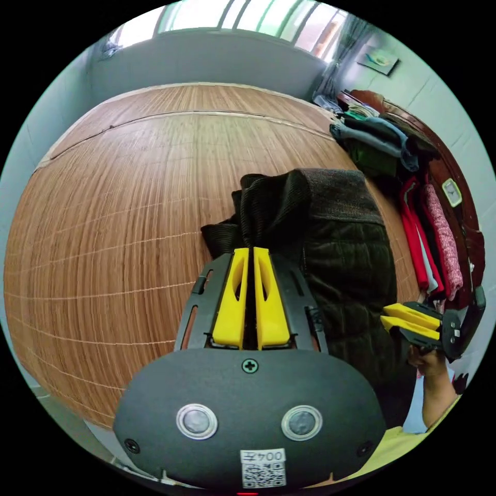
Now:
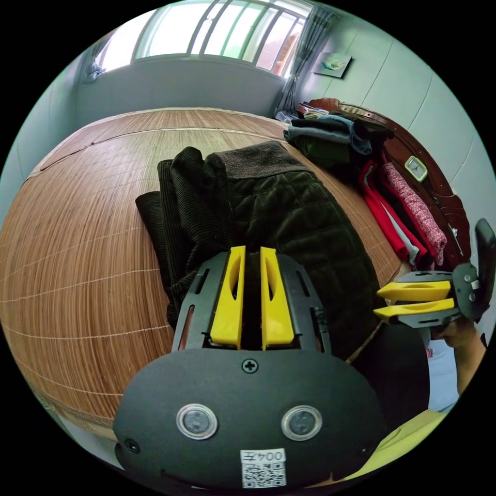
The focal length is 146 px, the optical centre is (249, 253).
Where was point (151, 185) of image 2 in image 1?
[204, 207]
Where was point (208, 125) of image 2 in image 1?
[252, 110]
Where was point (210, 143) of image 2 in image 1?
[260, 140]
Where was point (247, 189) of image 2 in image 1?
[326, 246]
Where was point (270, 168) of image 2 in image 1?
[346, 213]
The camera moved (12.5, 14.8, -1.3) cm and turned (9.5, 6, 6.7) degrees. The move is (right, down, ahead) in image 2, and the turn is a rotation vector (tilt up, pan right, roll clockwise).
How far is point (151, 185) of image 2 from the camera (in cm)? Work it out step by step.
In image 1: (204, 207)
Lens distortion: too large to triangulate
Depth ~ 31.7 cm
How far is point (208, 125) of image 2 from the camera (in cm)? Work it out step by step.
In image 1: (252, 110)
Lens distortion: too large to triangulate
Depth ~ 71.5 cm
